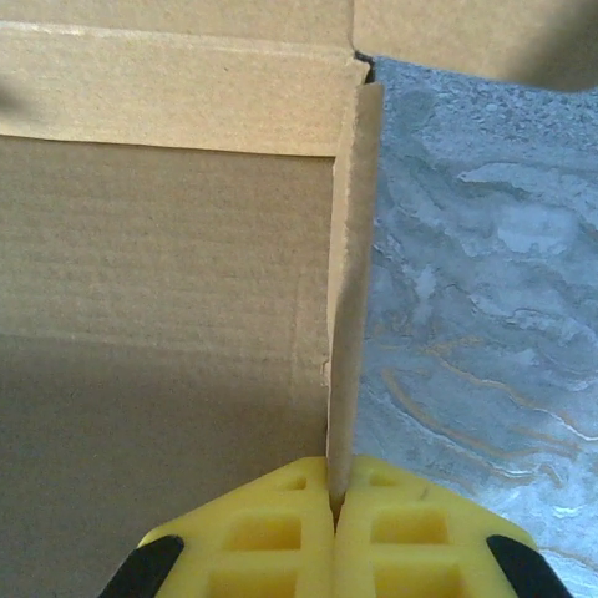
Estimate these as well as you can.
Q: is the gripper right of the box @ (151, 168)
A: Yep.
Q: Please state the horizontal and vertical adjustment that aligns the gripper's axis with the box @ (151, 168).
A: It's 45mm left and 50mm up in the gripper's frame.
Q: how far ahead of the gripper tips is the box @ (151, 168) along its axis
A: About 53mm along the axis.
